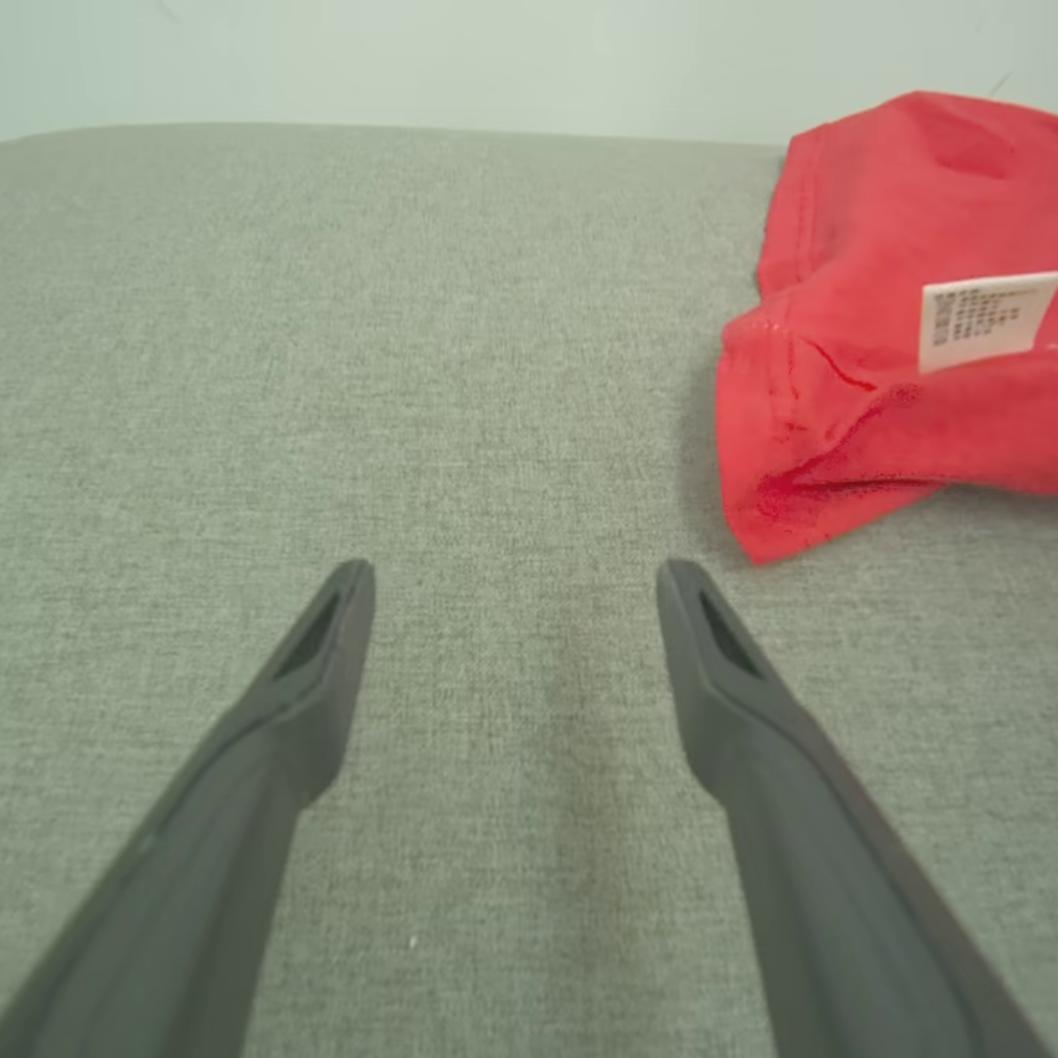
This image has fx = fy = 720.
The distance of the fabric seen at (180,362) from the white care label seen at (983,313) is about 20.0 centimetres.
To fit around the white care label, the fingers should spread 2.7 centimetres.
